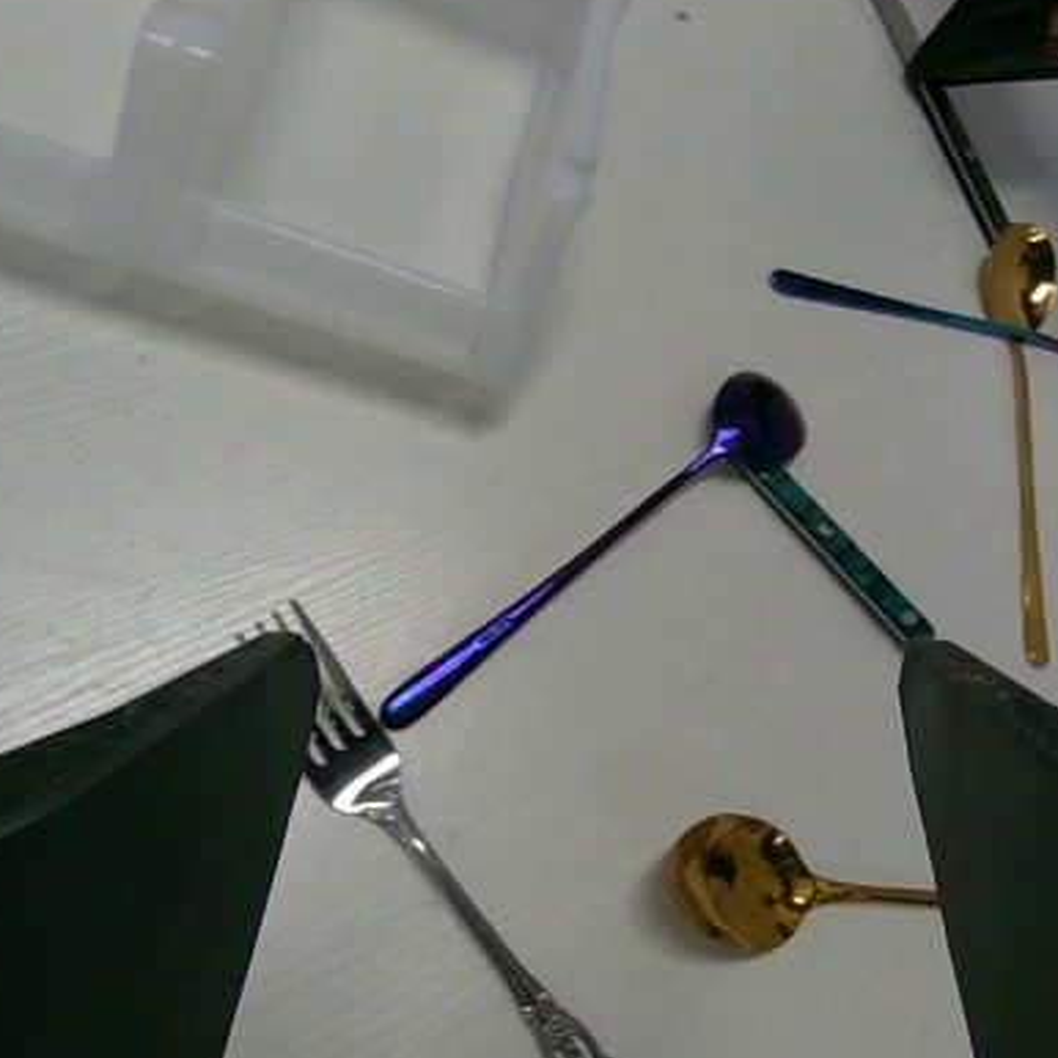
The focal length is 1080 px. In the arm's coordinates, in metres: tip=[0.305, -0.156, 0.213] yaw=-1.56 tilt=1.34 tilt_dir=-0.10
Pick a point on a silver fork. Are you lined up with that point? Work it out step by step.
Silver fork: pixel (449, 905)
Where the gripper would land, going straight down: (361, 858)
Error right in the image ≈ 0.027 m
Error up in the image ≈ -0.011 m
Image right, in the arm's axes = (cos(yaw), sin(yaw)) = (cos(-1.56), sin(-1.56)) = (0.011, -1.000)
Image up, in the arm's axes = (-sin(yaw), cos(yaw)) = (1.000, 0.011)
Move = error right * image right + error up * image up = 0.027 * (0.011, -1.000) + (-0.011) * (1.000, 0.011) = (-0.011, -0.027) m
Target = tip + move = (0.305, -0.156) + (-0.011, -0.027) = (0.294, -0.183) m
Length of the move = sqrt((-0.011)^2 + (-0.027)^2) = 0.029 m
Lined up (within 0.02 m)? 0.029 >= 0.02, so no
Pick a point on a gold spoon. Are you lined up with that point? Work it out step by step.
Gold spoon: pixel (746, 886)
Where the gripper would land, going straight down: (361, 858)
Error right in the image ≈ 0.114 m
Error up in the image ≈ -0.005 m
Image right, in the arm's axes = (cos(yaw), sin(yaw)) = (cos(-1.56), sin(-1.56)) = (0.011, -1.000)
Image up, in the arm's axes = (-sin(yaw), cos(yaw)) = (1.000, 0.011)
Move = error right * image right + error up * image up = 0.114 * (0.011, -1.000) + (-0.005) * (1.000, 0.011) = (-0.004, -0.114) m
Target = tip + move = (0.305, -0.156) + (-0.004, -0.114) = (0.301, -0.270) m
Length of the move = sqrt((-0.004)^2 + (-0.114)^2) = 0.114 m
Lined up (within 0.02 m)? 0.114 >= 0.02, so no
